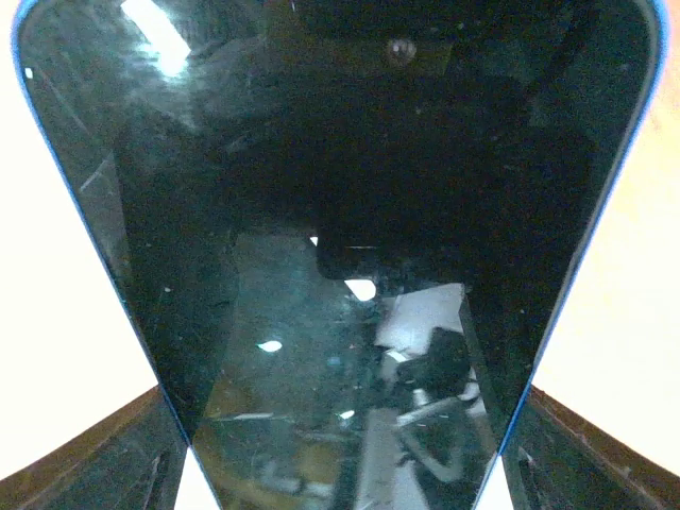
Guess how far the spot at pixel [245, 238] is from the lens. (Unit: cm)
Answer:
roughly 6.1 centimeters
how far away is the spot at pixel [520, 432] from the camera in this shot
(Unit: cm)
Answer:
roughly 8.3 centimeters
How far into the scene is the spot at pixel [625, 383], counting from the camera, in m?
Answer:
roughly 0.167 meters
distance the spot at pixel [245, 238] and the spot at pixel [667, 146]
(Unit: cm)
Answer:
roughly 12.5 centimeters
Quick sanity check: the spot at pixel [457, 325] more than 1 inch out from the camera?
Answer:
yes
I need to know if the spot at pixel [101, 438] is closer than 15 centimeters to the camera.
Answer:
yes
